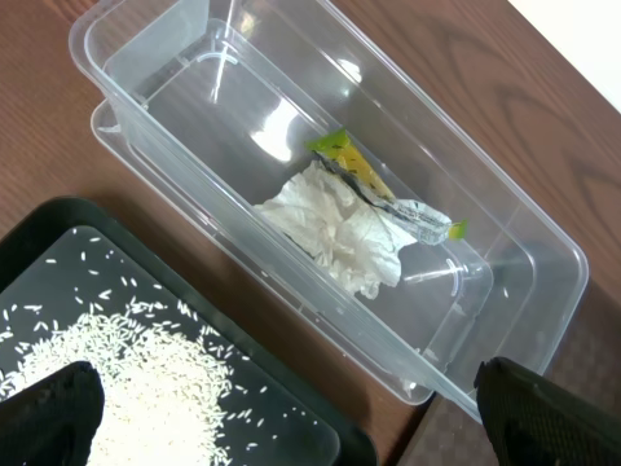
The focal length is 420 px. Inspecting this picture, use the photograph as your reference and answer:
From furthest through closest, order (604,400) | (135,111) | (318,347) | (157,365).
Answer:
(604,400) → (318,347) → (157,365) → (135,111)

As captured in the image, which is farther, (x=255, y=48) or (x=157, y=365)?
(x=255, y=48)

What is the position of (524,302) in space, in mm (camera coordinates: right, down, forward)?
(149, 49, 302)

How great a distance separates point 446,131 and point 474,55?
8.29 inches

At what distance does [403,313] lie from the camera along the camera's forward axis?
34.3cm

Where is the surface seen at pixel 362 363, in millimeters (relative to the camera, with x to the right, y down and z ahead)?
(40, 100, 324)

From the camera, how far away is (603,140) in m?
0.47

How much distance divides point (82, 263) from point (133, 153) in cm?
8.6

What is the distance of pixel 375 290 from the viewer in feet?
1.02

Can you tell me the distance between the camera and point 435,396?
1.115ft

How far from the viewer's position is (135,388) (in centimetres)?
27.0

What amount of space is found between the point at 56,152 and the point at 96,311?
116 millimetres

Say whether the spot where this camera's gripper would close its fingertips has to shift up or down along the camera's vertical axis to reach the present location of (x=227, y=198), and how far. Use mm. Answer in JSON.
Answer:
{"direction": "up", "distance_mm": 51}

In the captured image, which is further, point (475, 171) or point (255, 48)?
point (255, 48)

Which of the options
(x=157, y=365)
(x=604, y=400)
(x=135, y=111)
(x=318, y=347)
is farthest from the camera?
(x=604, y=400)

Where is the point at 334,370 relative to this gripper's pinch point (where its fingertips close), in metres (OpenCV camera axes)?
(0.024, 0.070, 0.224)

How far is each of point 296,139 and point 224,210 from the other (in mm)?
112

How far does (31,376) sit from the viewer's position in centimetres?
25.2

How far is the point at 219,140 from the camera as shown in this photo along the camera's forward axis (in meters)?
0.32

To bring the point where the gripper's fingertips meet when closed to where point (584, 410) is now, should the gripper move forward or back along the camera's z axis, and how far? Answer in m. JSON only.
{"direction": "back", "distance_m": 0.025}

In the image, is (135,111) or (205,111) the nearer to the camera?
(135,111)

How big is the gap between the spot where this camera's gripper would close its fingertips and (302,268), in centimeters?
14.9

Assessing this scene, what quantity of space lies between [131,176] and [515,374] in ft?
0.92

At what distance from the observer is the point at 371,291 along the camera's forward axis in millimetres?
309

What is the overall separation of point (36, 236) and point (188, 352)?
0.408 ft

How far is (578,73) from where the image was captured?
473 millimetres

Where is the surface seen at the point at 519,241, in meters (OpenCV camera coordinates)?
(0.147, 0.006, 0.305)
